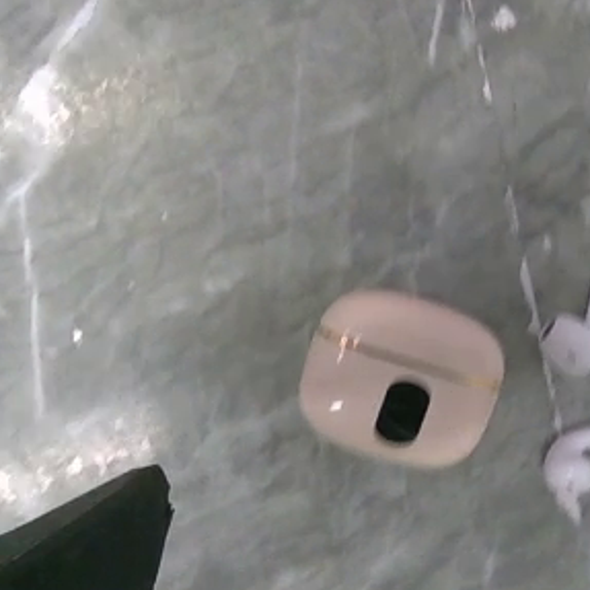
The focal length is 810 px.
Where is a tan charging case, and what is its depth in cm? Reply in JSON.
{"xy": [403, 381], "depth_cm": 21.2}
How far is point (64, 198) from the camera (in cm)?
20.7
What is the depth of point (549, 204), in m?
0.231
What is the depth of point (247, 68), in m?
0.207
